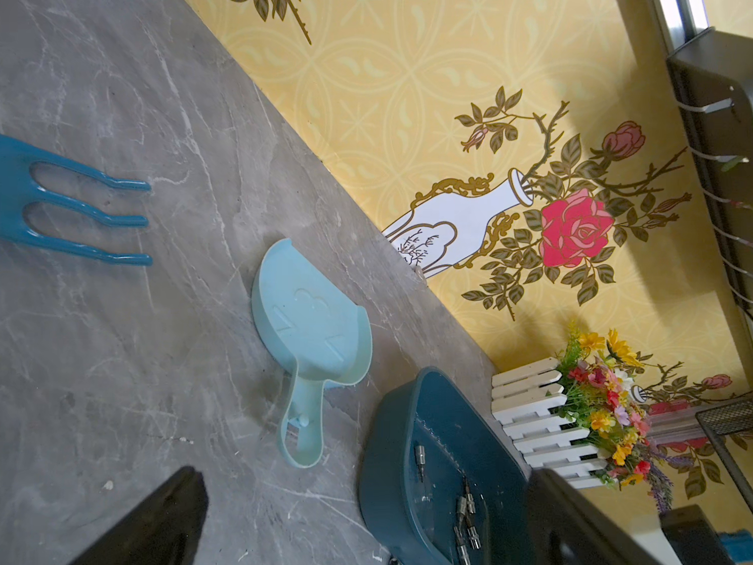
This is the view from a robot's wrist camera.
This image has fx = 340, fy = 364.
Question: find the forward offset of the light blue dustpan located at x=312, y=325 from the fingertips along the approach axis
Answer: About 23.3 cm.

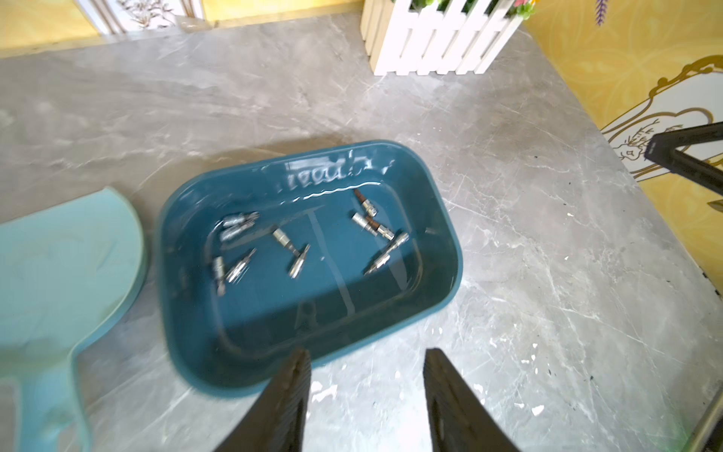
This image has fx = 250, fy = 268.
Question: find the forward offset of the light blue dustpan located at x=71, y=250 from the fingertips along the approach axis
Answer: About 12.9 cm.

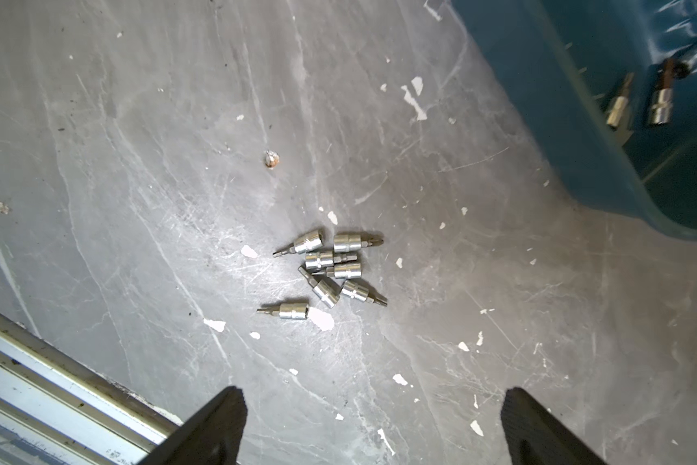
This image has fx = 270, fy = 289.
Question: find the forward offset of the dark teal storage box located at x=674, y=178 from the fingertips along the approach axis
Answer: About 10.9 cm.

